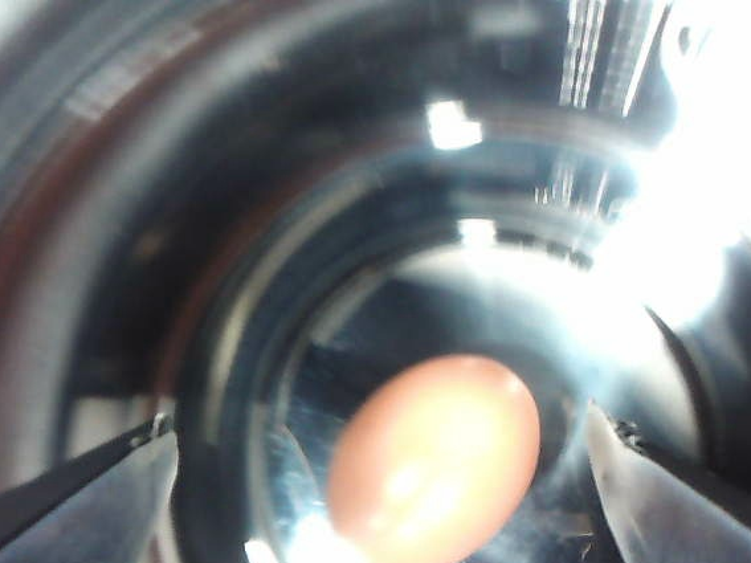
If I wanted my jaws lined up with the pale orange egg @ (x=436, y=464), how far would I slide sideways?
Right: 1.1 cm.
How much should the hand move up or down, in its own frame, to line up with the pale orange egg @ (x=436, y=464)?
Down: 0.4 cm.
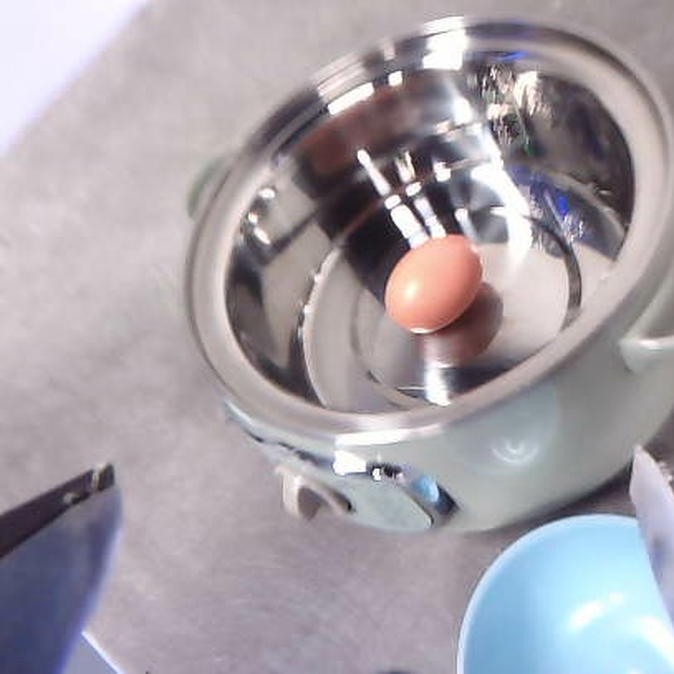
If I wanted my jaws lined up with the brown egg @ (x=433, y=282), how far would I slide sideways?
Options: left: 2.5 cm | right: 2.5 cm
right: 2.5 cm
